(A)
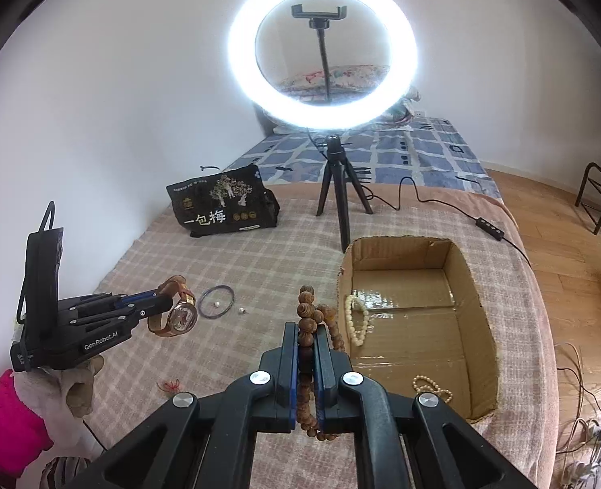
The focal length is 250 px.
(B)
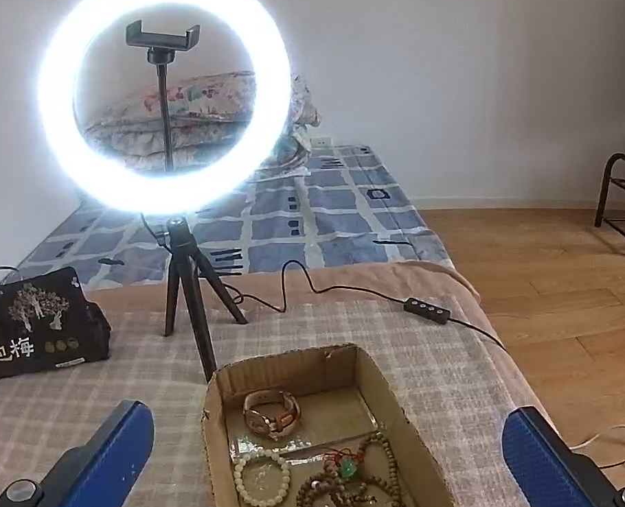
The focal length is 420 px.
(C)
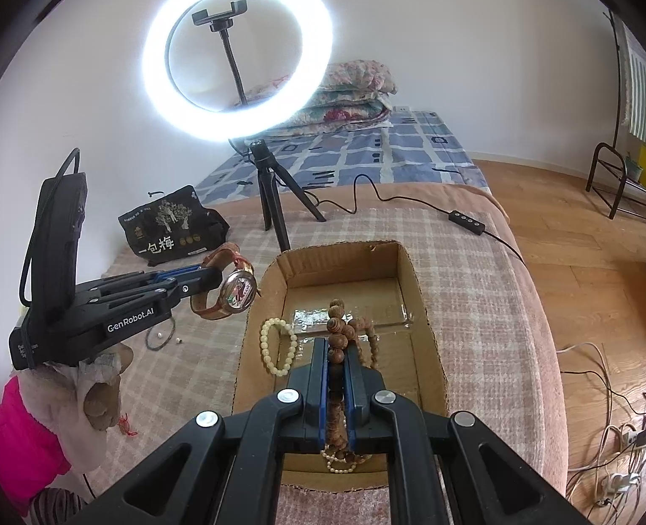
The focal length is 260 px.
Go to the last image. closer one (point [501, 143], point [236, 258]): point [236, 258]
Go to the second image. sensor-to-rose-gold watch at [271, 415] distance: 43 cm
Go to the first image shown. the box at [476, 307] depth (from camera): 24 cm
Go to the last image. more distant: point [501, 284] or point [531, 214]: point [531, 214]
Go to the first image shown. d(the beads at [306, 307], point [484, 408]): 24 cm
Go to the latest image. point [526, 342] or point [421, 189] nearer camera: point [526, 342]
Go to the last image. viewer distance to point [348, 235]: 44 cm
